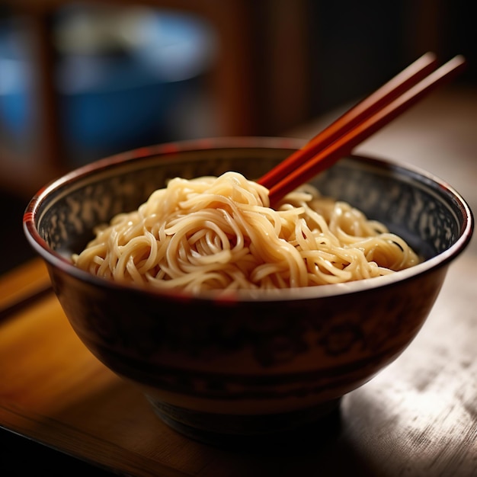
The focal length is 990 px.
- Quick check: how far is the pair of chopsticks seen at column 360, row 124 from pixel column 90, row 388, in m? Round it.
- 0.17 metres
- Which of these two is further from the camera: the bowl foot, the pair of chopsticks?
- the pair of chopsticks
- between the pile of noodles and the bowl seen at column 246, row 332 which is further from camera
- the pile of noodles
- Depth reading at pixel column 443, row 225, in m? Round it.
- 0.44 metres
- is pixel column 284, row 400 nearer to camera compared to pixel column 279, row 201
- yep
